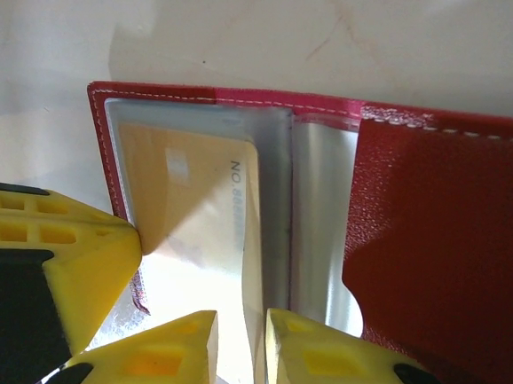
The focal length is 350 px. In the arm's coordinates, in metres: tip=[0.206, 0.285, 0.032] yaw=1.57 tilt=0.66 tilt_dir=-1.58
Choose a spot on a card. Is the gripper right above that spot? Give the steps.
Card: at (187, 203)
Going straight down, the gripper lands at: (259, 310)
Error right in the image ≈ -0.025 m
Error up in the image ≈ 0.027 m
Image right, in the arm's axes = (cos(yaw), sin(yaw)) = (cos(1.57), sin(1.57)) = (0.001, 1.000)
Image up, in the arm's axes = (-sin(yaw), cos(yaw)) = (-1.000, 0.001)
Move = error right * image right + error up * image up = -0.025 * (0.001, 1.000) + 0.027 * (-1.000, 0.001) = (-0.027, -0.025) m
New position = tip + move = (0.206, 0.285) + (-0.027, -0.025) = (0.179, 0.260) m
Distance to move = sqrt((-0.027)^2 + (-0.025)^2) = 0.037 m
Lined up (within 0.02 m)? 0.037 >= 0.02, so no
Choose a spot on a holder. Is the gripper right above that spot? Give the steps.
Holder: at (435, 239)
Going straight down, the gripper lands at: (259, 310)
Error right in the image ≈ 0.037 m
Error up in the image ≈ 0.036 m
Image right, in the arm's axes = (cos(yaw), sin(yaw)) = (cos(1.57), sin(1.57)) = (0.001, 1.000)
Image up, in the arm's axes = (-sin(yaw), cos(yaw)) = (-1.000, 0.001)
Move = error right * image right + error up * image up = 0.037 * (0.001, 1.000) + 0.036 * (-1.000, 0.001) = (-0.036, 0.037) m
New position = tip + move = (0.206, 0.285) + (-0.036, 0.037) = (0.170, 0.322) m
Distance to move = sqrt((-0.036)^2 + 0.037^2) = 0.052 m
Lined up (within 0.02 m)? 0.052 >= 0.02, so no
